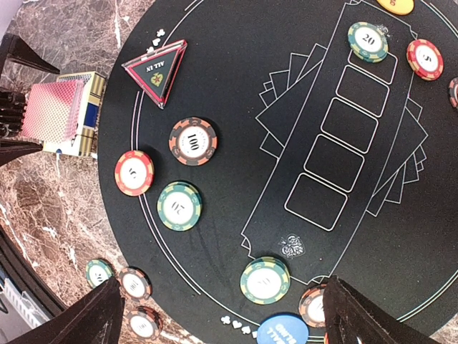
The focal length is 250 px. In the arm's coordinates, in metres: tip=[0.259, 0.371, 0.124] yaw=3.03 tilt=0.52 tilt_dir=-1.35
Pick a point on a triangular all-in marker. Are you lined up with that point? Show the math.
Triangular all-in marker: at (153, 69)
Going straight down, the gripper lands at: (246, 240)
Offset right in the image ≈ -0.087 m
Offset up in the image ≈ 0.156 m
Image right, in the arm's axes = (cos(yaw), sin(yaw)) = (cos(3.03), sin(3.03)) = (-0.994, 0.111)
Image up, in the arm's axes = (-sin(yaw), cos(yaw)) = (-0.111, -0.994)
Move = offset right × image right + offset up × image up = -0.087 × (-0.994, 0.111) + 0.156 × (-0.111, -0.994) = (0.069, -0.165) m
Goal = tip + move = (0.259, 0.371) + (0.069, -0.165) = (0.328, 0.206) m
Length of the move = √(0.069² + (-0.165)²) = 0.179 m
Lined up (within 0.02 m)? 0.179 ≥ 0.02, so no
